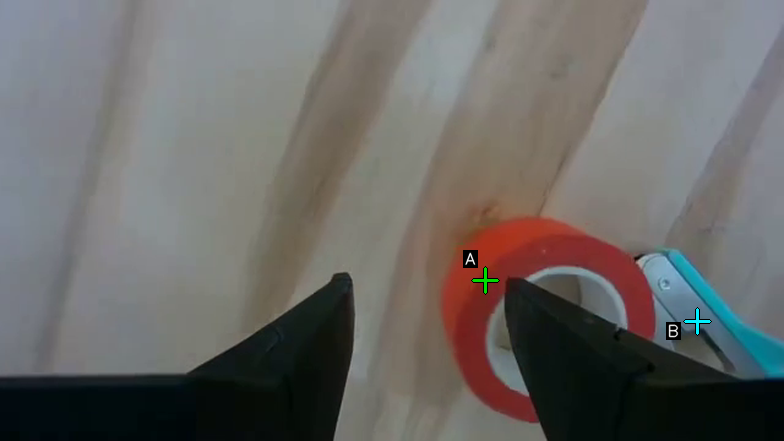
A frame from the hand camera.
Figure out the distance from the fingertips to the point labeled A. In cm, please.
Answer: About 1.7 centimeters straight-line.
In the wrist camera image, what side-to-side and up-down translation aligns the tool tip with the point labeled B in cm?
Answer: Go 9.0 centimeters right and 2.0 centimeters down.
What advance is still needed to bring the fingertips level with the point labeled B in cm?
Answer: Close to 1.6 centimeters.
